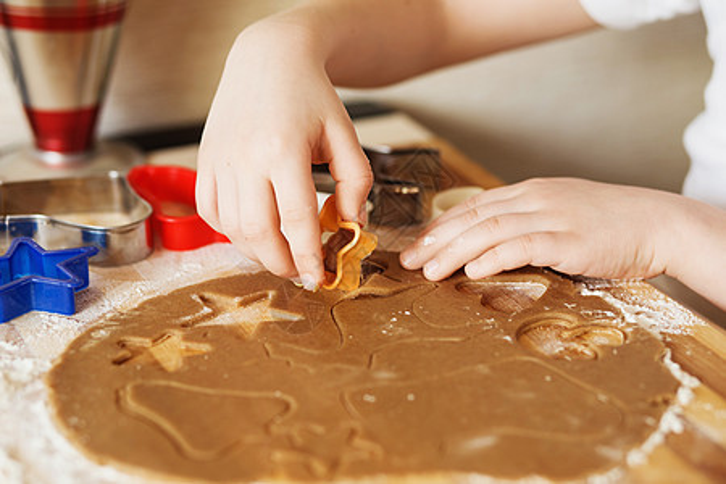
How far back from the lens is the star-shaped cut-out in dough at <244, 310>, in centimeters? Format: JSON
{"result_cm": 49.8}
